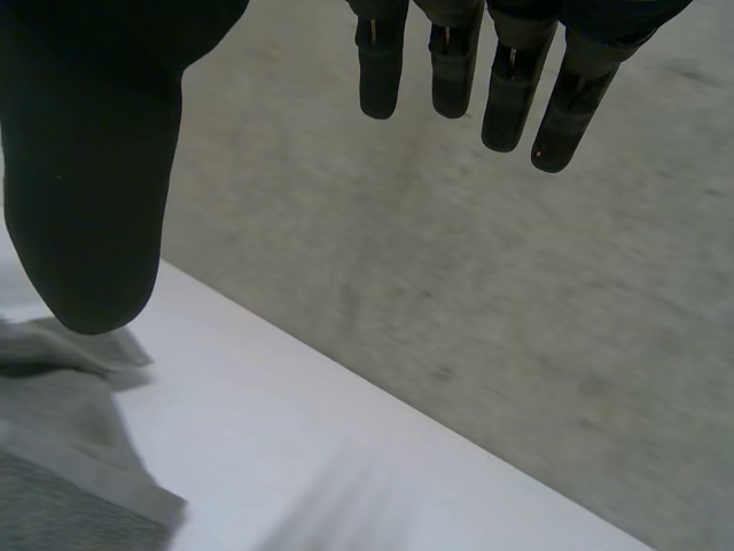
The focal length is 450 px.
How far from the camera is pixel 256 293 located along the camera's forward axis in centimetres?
77.8

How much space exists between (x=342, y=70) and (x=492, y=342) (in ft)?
1.540

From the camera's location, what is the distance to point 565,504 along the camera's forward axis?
0.613m

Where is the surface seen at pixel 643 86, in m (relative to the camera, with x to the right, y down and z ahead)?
(0.355, -0.234, 0.565)

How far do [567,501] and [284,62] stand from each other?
2.559ft

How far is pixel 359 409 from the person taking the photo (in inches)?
24.51

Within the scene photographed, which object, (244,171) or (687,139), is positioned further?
(244,171)

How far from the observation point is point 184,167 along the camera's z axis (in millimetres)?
811

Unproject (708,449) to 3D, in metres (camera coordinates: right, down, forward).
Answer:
(0.441, 0.227, 0.571)

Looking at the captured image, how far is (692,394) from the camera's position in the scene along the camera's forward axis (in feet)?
1.879

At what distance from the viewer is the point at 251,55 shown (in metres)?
0.746

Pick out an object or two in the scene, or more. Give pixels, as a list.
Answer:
- towel [57,460]

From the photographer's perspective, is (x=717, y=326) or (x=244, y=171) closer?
(x=717, y=326)

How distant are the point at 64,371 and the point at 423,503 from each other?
0.388 m

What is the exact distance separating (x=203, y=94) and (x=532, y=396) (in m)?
0.725

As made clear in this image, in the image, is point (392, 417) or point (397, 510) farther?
point (392, 417)

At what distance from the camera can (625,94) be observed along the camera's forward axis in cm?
57.2

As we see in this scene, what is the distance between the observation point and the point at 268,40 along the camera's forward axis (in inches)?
28.86
